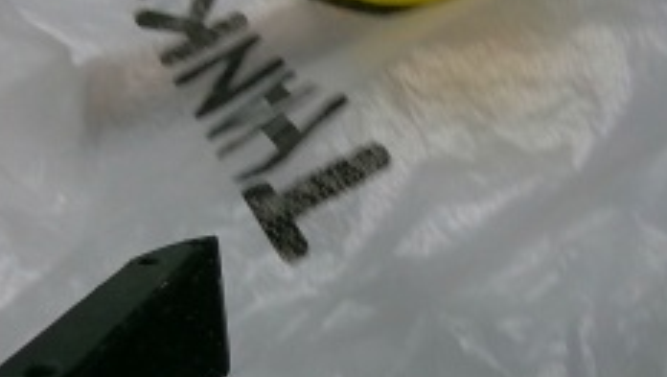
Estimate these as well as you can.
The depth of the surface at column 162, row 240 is 0.179 m.
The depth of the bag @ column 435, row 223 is 0.163 m.
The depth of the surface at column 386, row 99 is 0.192 m.
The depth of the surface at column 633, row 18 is 0.190 m.
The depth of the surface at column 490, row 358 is 0.142 m.
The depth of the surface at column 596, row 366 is 0.135 m.
